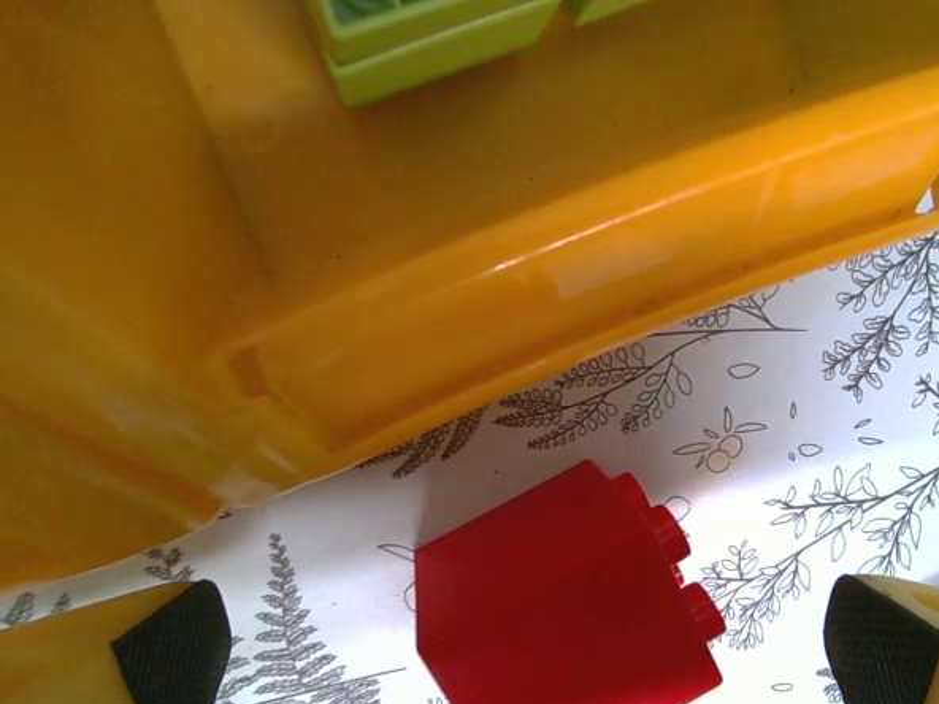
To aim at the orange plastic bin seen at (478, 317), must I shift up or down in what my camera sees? up
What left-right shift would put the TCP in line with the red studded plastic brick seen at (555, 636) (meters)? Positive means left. -0.005
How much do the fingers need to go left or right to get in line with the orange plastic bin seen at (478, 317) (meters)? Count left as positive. 0.006
